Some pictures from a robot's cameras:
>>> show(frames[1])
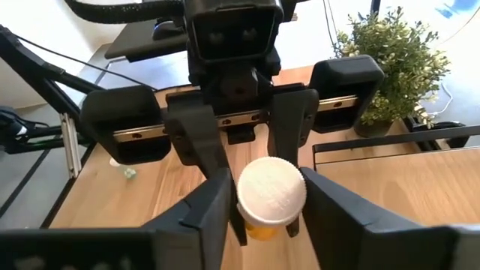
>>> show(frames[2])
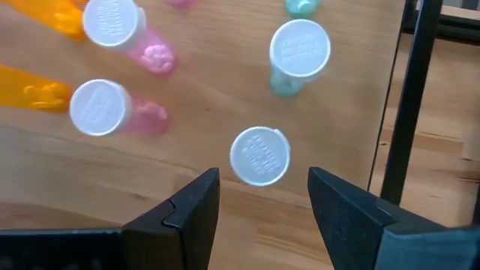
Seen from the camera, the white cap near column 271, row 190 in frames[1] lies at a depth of 3.6 in.
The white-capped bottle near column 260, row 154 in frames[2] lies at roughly 3.8 in from the camera.
